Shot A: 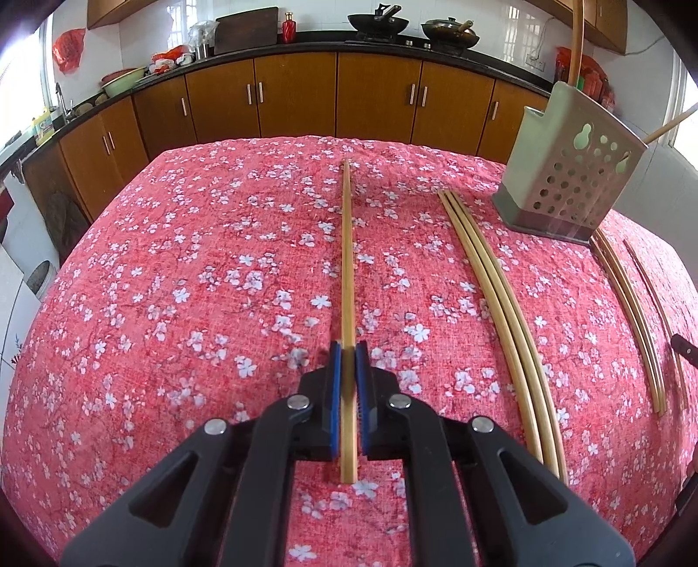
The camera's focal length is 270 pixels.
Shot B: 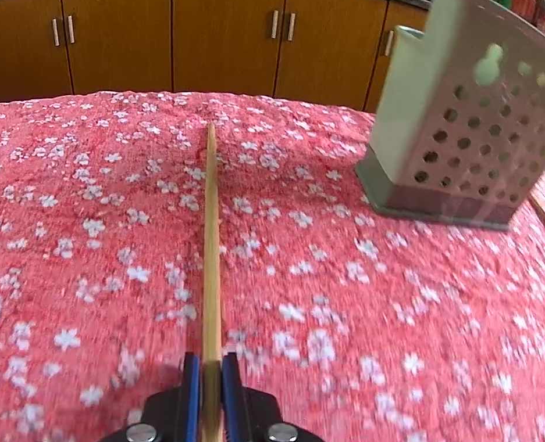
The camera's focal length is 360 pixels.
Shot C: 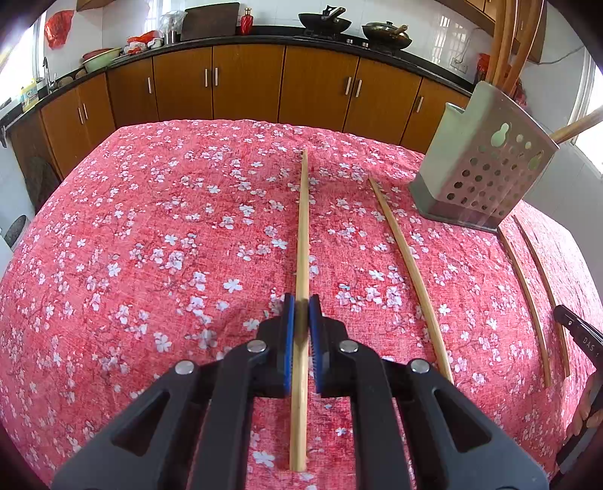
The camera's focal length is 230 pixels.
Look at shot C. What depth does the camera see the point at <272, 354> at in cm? Approximately 7.6 centimeters.
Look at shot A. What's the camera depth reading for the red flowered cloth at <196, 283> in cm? Approximately 15.5 centimeters.
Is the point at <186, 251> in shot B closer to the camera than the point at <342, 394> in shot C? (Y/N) N.
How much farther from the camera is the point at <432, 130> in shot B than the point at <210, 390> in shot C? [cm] 11.5 centimeters.
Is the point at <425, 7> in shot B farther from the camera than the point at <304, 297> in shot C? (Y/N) Y.
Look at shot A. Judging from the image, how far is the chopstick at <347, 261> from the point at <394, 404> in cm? Approximately 10.6 centimeters.
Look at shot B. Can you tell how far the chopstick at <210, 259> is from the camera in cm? Approximately 15.8 centimeters.
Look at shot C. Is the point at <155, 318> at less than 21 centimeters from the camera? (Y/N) Y.
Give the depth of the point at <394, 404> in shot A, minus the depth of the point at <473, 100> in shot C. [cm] -3.9 centimeters.
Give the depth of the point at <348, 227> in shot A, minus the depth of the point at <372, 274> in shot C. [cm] 3.7 centimeters.
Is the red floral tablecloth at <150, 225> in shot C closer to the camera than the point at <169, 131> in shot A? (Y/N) Y.
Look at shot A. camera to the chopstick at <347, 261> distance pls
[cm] Approximately 16.7 centimeters.
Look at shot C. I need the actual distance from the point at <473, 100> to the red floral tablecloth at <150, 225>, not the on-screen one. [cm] Approximately 27.2 centimeters.
